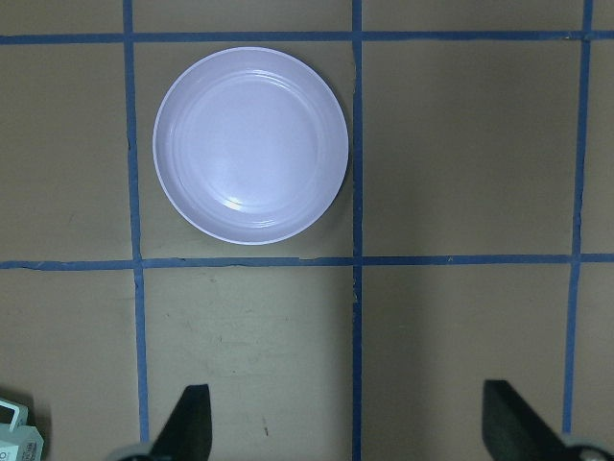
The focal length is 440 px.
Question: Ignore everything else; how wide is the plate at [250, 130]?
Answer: about 20.2 centimetres

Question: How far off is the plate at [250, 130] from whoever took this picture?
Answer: about 47.7 centimetres

